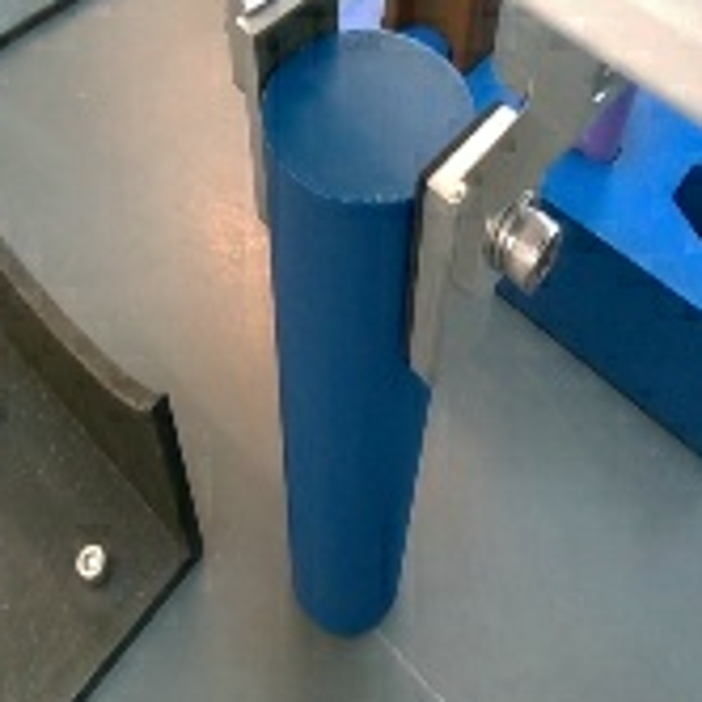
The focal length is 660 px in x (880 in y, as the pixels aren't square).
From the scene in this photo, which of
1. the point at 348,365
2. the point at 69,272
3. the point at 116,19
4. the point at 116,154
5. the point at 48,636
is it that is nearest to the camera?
the point at 348,365

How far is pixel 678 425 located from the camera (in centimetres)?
26.9

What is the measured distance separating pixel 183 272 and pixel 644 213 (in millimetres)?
198

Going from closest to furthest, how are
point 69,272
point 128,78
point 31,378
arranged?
point 31,378, point 69,272, point 128,78

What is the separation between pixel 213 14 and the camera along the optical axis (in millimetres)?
406

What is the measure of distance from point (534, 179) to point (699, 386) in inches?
7.05

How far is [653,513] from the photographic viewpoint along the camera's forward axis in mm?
256

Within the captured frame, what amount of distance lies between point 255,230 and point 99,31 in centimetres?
16.2

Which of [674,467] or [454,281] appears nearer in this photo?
[454,281]

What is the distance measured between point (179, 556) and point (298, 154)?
15.1 centimetres

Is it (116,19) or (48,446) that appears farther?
(116,19)

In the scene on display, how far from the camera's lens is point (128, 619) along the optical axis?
0.22 m

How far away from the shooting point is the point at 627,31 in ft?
0.24

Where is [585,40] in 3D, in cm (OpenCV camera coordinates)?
(2.7, -2.7, 7.7)

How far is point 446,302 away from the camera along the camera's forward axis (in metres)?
0.12

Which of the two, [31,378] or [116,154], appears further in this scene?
[116,154]

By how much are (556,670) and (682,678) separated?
4.4cm

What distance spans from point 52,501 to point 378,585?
0.12 m

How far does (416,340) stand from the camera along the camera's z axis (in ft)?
0.42

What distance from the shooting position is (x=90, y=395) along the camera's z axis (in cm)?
21.9

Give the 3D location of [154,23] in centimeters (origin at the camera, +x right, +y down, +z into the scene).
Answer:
(-11.9, -14.8, 40.0)

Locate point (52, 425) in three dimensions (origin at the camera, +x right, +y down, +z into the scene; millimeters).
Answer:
(-118, 22, 257)

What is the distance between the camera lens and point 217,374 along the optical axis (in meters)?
0.28
